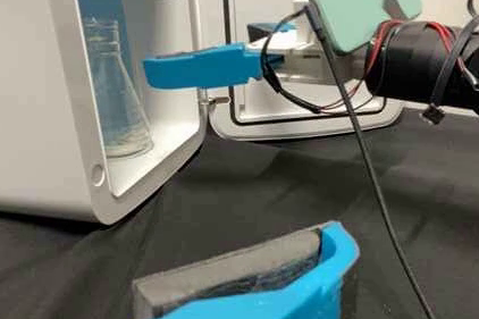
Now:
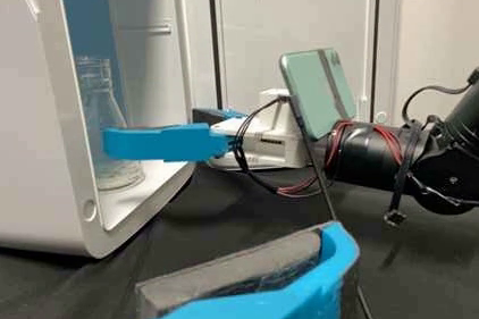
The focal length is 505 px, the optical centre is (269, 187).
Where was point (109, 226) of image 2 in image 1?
[118, 192]
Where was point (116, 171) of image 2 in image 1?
[124, 139]
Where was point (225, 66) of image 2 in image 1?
[236, 32]
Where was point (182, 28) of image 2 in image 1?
out of view
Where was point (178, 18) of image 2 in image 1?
out of view
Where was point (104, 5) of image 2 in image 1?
out of view
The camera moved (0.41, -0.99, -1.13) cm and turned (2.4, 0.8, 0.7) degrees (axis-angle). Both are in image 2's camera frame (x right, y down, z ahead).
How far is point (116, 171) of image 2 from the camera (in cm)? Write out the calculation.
Same point in image 1: (124, 139)
Lens distortion: small
With the camera's turn undone = (124, 139) rotated by (-2.4, -0.8, -0.7) degrees = (116, 162)
Parallax in y = 162 − 171 = -9 px, too small to triangulate
Estimated depth ≈ 55.1 cm
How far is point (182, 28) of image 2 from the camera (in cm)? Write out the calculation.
Same point in image 1: out of view, so can't triangulate
Estimated depth ≈ 59.1 cm
